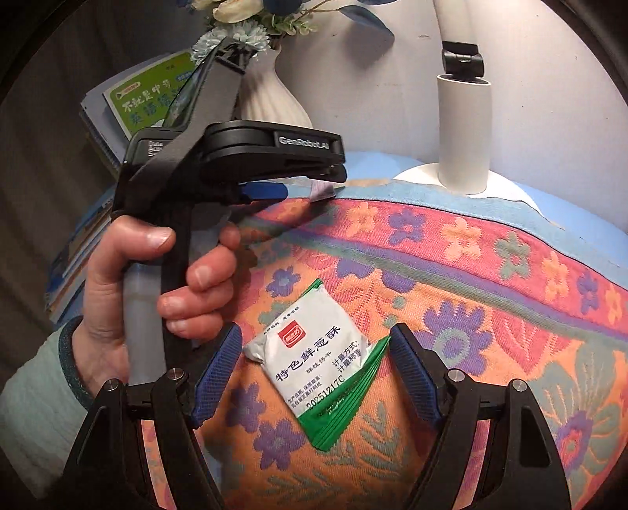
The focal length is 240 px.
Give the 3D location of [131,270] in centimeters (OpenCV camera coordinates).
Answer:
(-9.5, 0.5, 10.2)

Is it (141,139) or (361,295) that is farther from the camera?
(361,295)

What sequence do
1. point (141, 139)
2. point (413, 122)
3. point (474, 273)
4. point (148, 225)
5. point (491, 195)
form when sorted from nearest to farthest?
point (141, 139) → point (148, 225) → point (474, 273) → point (491, 195) → point (413, 122)

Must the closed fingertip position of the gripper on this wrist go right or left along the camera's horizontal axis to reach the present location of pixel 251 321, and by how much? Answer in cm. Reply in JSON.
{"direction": "left", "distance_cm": 4.3}

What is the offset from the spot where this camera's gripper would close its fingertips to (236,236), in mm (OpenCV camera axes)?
(-47, -51, 13)

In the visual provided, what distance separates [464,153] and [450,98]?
0.157ft

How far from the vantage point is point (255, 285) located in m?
0.182

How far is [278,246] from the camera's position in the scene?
20.1 cm

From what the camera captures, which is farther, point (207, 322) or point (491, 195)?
point (491, 195)

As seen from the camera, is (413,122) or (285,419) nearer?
(285,419)

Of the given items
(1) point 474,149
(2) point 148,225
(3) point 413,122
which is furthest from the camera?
(3) point 413,122

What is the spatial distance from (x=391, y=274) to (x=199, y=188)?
0.402 feet

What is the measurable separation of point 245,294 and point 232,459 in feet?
0.395

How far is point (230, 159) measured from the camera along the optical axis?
0.330 ft

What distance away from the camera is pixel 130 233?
3.60 inches

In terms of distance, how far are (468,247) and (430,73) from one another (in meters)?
0.197

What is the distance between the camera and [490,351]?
9.8 centimetres

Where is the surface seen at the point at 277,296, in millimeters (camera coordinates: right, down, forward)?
(-24, 25, 169)

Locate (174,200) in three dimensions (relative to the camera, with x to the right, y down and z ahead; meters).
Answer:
(-0.072, -0.032, 0.110)

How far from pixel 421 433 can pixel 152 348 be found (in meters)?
0.144

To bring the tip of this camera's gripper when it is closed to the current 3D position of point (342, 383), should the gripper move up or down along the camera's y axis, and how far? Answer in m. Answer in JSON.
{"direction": "down", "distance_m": 0.021}

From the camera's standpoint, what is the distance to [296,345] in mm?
123

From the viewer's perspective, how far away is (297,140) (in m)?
0.120

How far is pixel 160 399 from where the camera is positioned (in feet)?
0.191

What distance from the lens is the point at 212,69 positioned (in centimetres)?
9.5

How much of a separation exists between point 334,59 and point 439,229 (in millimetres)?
247

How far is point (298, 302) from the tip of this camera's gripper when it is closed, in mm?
18
